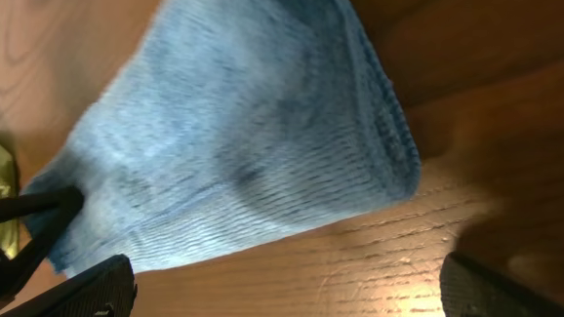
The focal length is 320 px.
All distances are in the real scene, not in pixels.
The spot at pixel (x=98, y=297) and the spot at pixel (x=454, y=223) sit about 4.0 inches from each other.
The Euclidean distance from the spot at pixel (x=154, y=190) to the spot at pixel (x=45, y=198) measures 4.3 inches.
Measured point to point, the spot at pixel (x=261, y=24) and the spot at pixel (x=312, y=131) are 1.8 inches apart.
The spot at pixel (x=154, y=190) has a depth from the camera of 7.2 inches.
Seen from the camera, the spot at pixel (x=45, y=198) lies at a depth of 9.0 inches.
